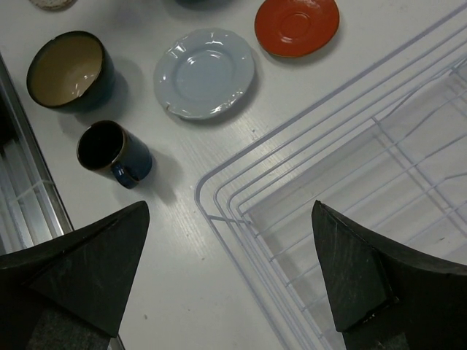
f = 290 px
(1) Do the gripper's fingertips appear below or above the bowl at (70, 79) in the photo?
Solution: Below.
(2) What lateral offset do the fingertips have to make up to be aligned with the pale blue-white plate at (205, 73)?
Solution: Left: 4.7 centimeters.
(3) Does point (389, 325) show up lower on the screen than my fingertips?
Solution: Yes.
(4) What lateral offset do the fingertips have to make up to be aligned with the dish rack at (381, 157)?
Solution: Right: 17.5 centimeters.
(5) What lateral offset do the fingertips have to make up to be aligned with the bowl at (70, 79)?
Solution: Left: 26.3 centimeters.
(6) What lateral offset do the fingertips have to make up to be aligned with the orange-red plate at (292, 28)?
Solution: Right: 7.9 centimeters.
